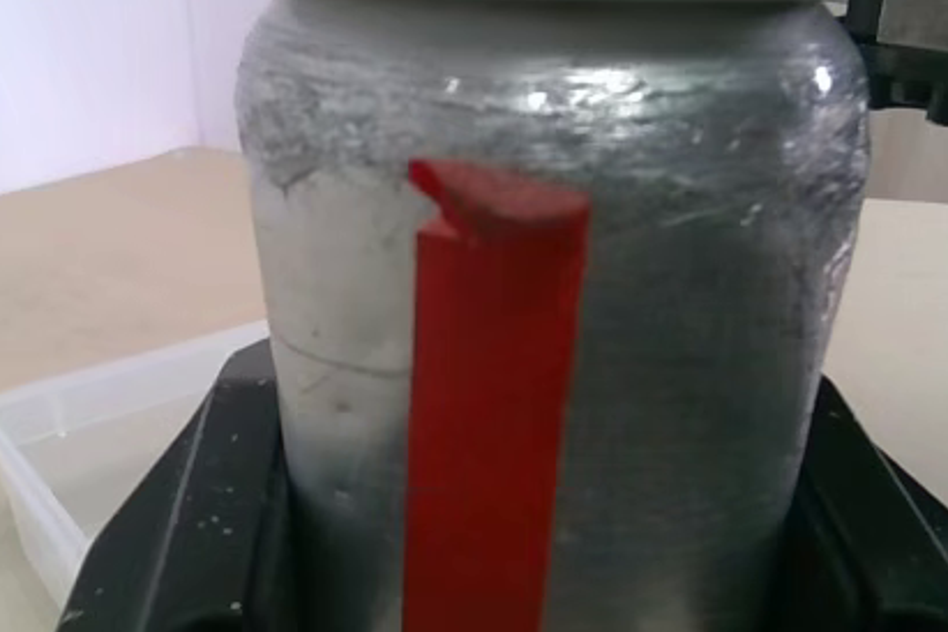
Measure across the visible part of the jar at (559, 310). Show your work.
Actual size ≈ 3.9 cm
Edge pixels: (268, 315), (833, 306)
Size in the image = √((833 − 268)² + (315 − 306)²) = 565 px
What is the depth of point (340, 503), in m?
0.065
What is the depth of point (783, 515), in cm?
6.7
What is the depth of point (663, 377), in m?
0.057
